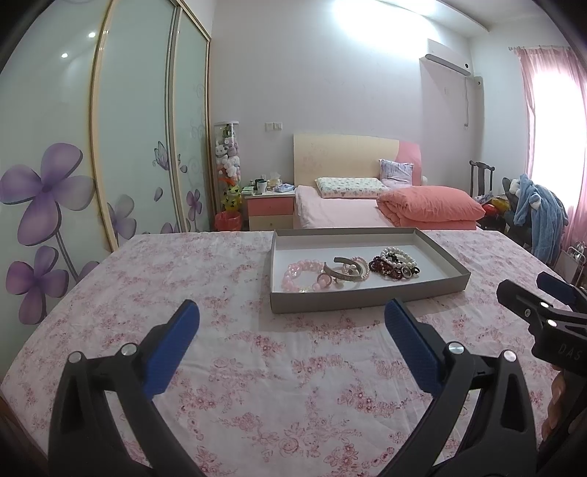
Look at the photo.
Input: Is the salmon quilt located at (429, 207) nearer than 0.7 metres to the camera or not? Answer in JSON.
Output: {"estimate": false}
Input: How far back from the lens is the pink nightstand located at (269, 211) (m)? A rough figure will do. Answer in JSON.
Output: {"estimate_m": 2.10}
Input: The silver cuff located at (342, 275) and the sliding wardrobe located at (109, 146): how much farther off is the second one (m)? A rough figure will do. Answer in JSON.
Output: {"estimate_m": 0.39}
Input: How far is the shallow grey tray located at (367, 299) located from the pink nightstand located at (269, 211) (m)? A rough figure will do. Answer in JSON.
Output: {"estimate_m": 1.88}
